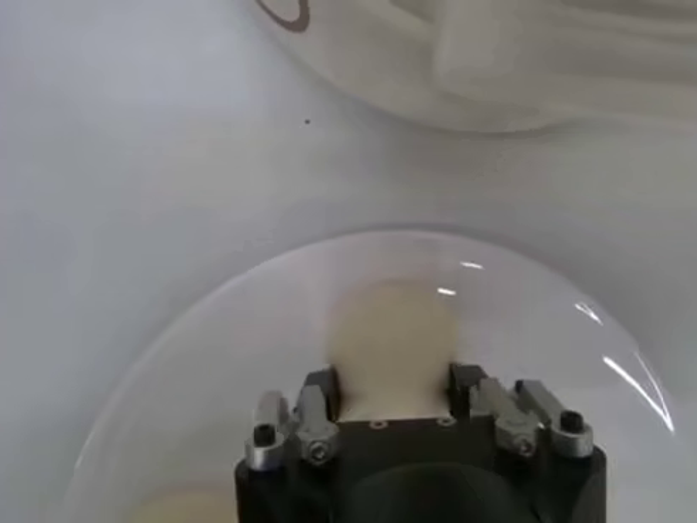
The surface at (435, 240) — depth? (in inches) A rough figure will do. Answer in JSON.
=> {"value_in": 9}
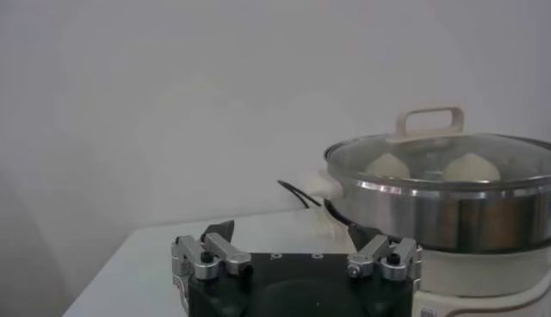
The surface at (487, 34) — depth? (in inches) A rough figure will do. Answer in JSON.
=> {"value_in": 27}
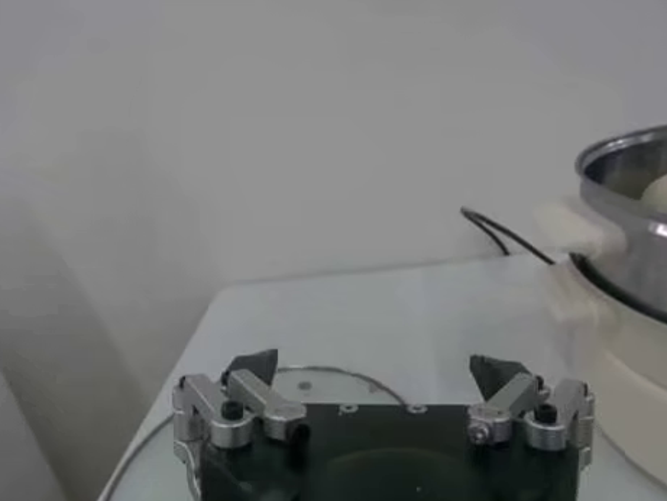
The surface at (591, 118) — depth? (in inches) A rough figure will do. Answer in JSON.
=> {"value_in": 25}
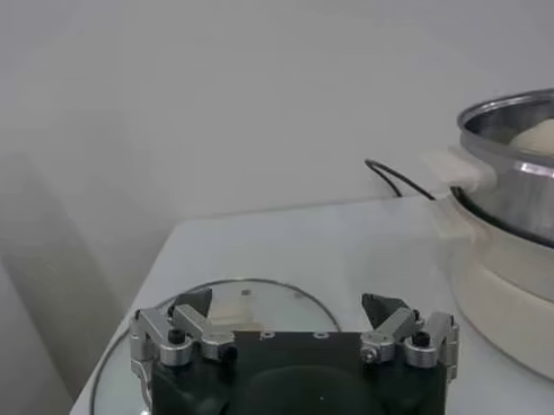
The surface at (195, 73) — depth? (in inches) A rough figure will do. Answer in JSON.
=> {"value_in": 25}
